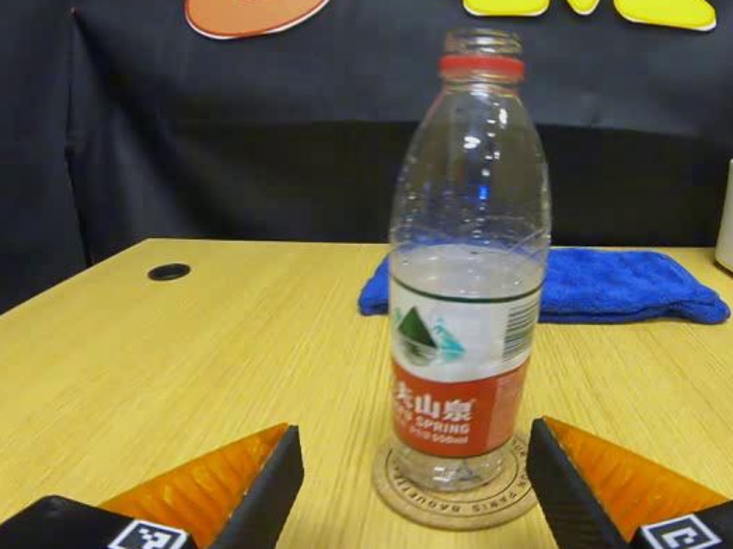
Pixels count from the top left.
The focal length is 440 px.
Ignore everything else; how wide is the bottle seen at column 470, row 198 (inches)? Approximately 2 inches.
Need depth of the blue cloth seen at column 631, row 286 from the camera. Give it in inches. Approximately 14 inches.
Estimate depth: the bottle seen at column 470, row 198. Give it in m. Approximately 0.13 meters.
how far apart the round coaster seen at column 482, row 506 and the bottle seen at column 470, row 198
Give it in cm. Approximately 15 centimeters.
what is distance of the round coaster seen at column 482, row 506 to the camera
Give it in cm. Approximately 16 centimeters.
